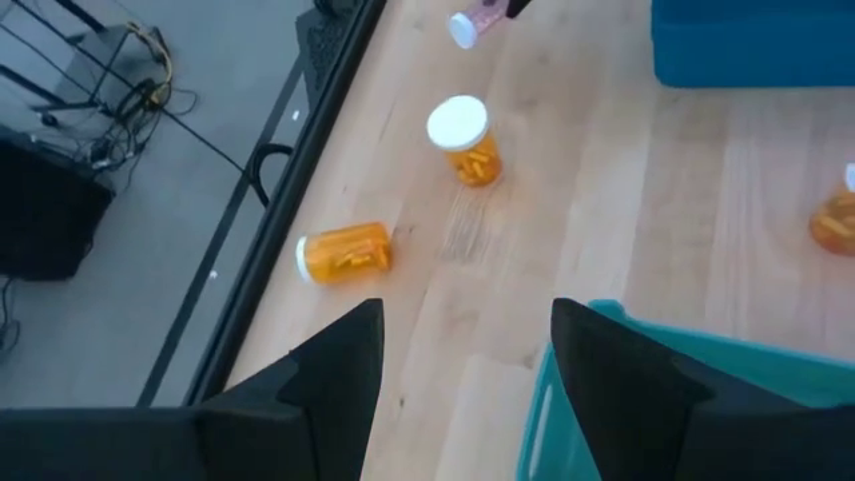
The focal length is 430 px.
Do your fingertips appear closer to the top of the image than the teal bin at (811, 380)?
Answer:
Yes
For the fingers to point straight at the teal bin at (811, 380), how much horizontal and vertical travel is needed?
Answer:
Right: 17.6 cm, down: 7.9 cm
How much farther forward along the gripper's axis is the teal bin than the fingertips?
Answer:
Around 7.9 cm
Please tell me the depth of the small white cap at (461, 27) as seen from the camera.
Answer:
Around 32.8 cm
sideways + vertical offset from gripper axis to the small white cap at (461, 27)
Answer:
Right: 1.2 cm, up: 9.9 cm
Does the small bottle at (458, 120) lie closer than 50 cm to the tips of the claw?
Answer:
Yes
